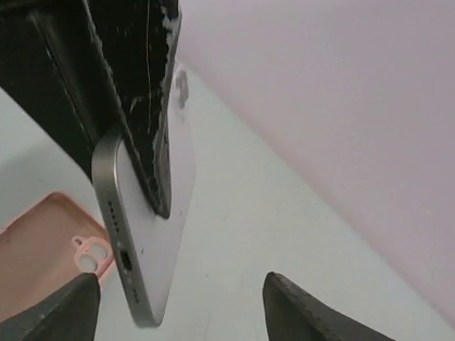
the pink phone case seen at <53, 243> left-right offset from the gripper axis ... 9.4cm left
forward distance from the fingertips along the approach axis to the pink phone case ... 11.1cm
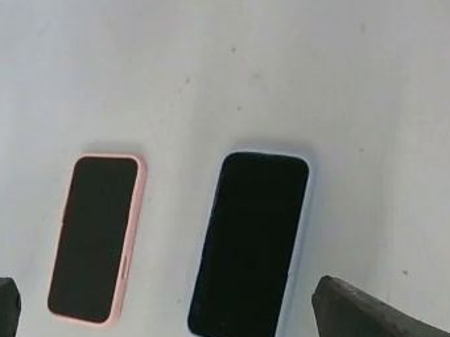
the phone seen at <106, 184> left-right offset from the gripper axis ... 5.5cm left
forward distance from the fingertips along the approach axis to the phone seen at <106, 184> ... 24.2cm
